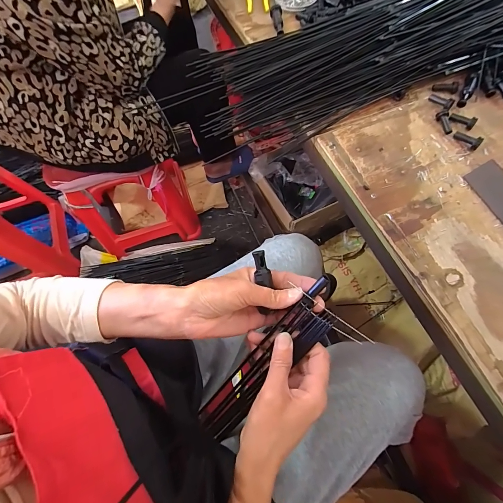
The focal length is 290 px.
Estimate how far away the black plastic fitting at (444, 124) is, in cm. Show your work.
Endpoints: (442, 109), (447, 134)
Actual size ≈ 4.0 cm
Apparent size = √((447 - 442)² + (134 - 109)²) = 25 px
Depth = focal length × actual size / apparent size = 290 × 4.0 / 25 = 46.4 cm
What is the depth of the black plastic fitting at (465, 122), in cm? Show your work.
Endpoints: (450, 114), (473, 127)
Actual size ≈ 4.2 cm
Apparent size = √((473 - 450)² + (127 - 114)²) = 26 px
Depth = focal length × actual size / apparent size = 290 × 4.2 / 26 = 46.8 cm
